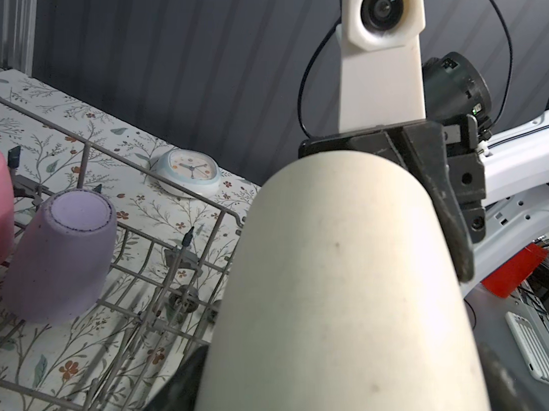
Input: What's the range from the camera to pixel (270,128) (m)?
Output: 0.704 metres
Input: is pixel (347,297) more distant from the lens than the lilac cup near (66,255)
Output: nope
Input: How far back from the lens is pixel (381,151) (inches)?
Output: 6.0 inches
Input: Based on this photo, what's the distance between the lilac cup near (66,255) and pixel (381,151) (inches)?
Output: 11.3 inches
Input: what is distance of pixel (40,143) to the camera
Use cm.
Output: 59.6 centimetres
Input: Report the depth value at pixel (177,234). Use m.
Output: 0.562 metres
